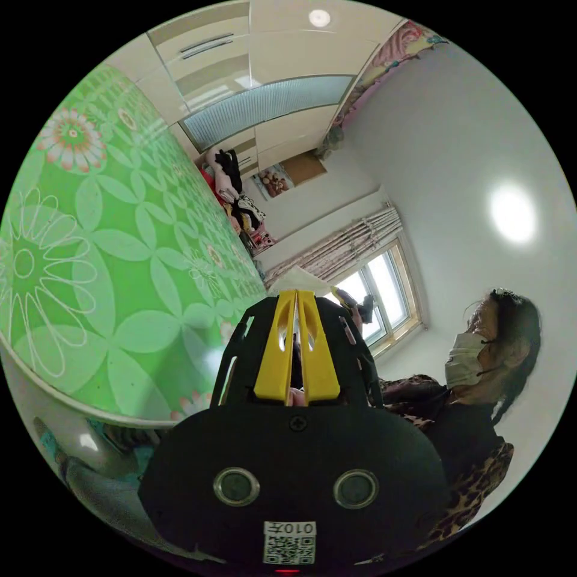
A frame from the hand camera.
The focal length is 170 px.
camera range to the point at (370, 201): 2316 mm
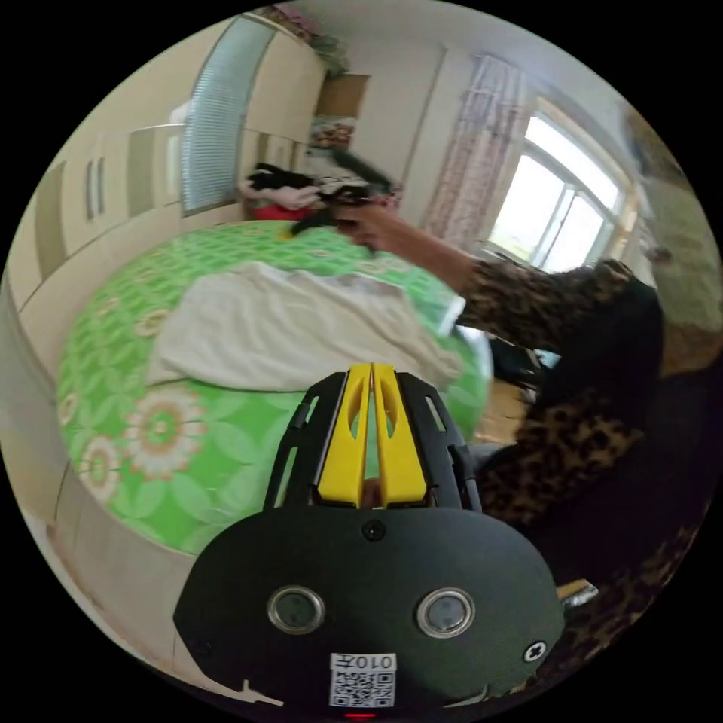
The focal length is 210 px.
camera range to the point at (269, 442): 212 mm
